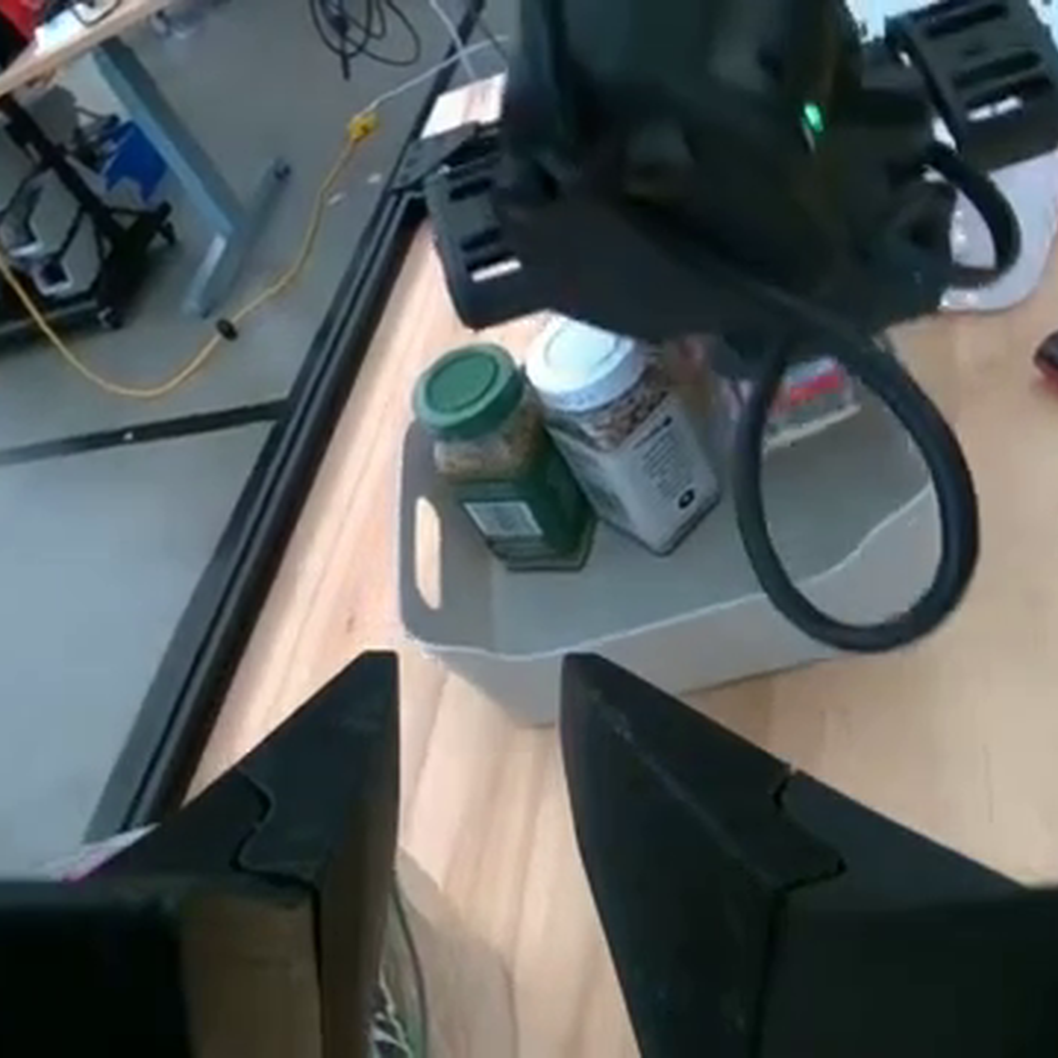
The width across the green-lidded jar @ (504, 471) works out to 44 mm.
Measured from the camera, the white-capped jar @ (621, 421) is 368 mm away.
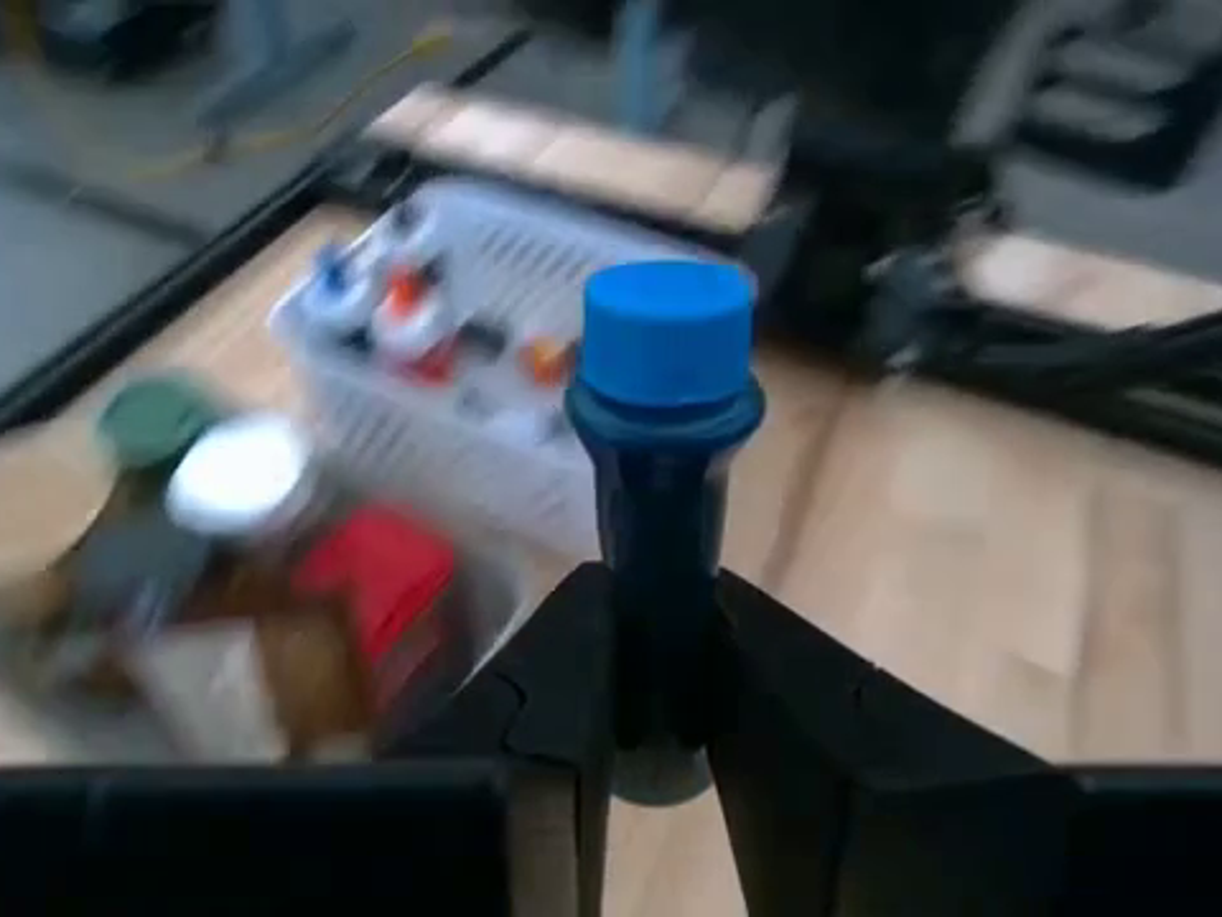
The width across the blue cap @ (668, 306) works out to 16 mm.
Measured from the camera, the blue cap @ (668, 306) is 76 mm away.
